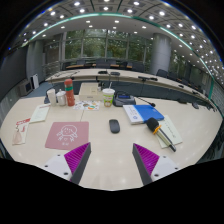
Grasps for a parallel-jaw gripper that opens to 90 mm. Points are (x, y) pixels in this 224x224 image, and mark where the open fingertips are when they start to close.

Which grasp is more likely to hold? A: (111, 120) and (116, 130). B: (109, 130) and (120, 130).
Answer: B

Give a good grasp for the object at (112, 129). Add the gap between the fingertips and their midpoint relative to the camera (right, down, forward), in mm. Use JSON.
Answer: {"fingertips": [[107, 126], [120, 126]], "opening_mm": 78, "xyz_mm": [12, 91, 530]}

